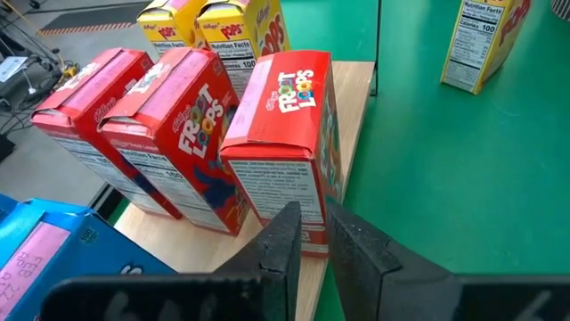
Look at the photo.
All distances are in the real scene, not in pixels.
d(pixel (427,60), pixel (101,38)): 3.514m.
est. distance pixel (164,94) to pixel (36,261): 0.092m.
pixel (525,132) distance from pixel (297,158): 0.294m.
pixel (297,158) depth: 0.114m.
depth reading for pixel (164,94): 0.154m.
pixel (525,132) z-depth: 0.288m.
